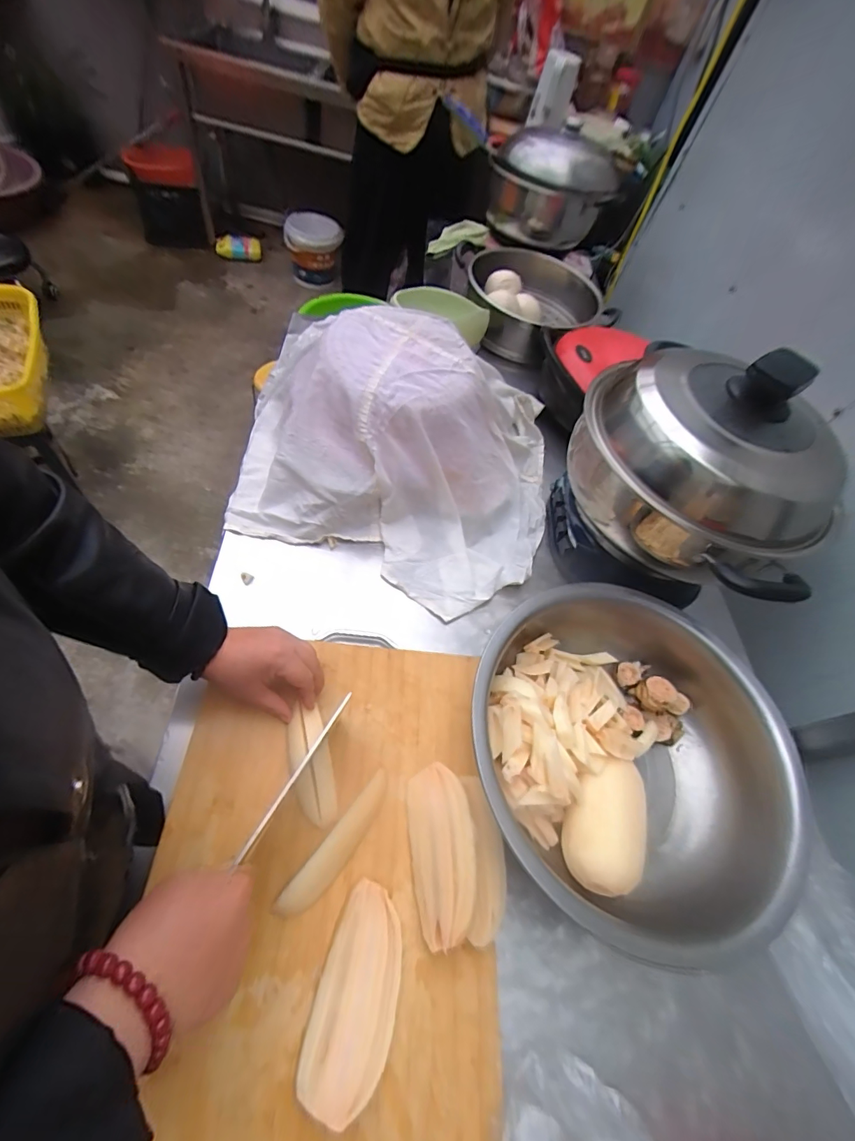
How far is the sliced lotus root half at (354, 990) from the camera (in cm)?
38.1
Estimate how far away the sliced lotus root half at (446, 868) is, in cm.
43.2
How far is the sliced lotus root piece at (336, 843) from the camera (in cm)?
43.4
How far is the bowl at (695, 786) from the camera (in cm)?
50.7
